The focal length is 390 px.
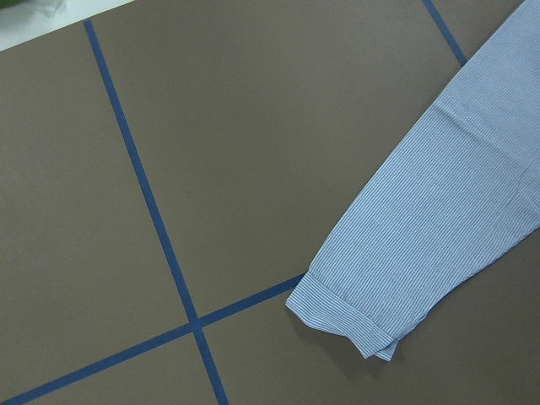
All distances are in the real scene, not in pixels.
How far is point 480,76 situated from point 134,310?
1.549ft

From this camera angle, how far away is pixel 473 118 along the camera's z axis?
1.473ft

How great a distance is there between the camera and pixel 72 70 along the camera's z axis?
0.476 metres

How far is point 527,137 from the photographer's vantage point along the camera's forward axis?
444mm

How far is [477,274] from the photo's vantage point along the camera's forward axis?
41.4 centimetres

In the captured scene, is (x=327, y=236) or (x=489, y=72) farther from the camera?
(x=489, y=72)

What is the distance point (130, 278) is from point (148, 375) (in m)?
0.101

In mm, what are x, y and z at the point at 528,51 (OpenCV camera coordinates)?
(308, -183, 465)

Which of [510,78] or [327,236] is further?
[510,78]

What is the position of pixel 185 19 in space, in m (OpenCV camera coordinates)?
(-0.106, -0.230, 0.487)

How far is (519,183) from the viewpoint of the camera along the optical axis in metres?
0.433

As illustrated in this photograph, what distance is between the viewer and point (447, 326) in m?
0.403

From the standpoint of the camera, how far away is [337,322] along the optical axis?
1.278 feet

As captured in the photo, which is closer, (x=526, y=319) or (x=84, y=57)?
(x=526, y=319)

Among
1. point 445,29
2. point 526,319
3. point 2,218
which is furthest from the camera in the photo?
point 445,29

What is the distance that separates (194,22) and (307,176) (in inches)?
9.52

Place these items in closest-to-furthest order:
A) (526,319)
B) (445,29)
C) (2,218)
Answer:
(526,319), (2,218), (445,29)

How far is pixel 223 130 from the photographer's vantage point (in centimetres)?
45.5

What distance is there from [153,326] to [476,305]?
336mm

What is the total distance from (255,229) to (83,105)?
0.835ft

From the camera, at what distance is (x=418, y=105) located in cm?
45.6

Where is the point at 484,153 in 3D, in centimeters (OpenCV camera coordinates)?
(24.1, -5.8, 44.1)

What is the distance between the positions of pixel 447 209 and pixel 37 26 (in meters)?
0.643
